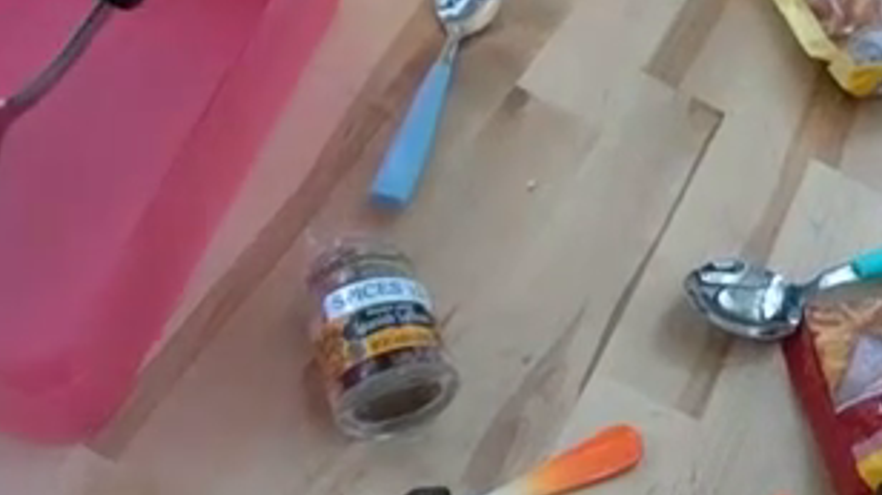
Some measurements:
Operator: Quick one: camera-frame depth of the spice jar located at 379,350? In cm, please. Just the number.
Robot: 28.4
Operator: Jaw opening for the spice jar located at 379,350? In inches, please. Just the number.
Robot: 1.5
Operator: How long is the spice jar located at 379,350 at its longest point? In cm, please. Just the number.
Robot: 6.4
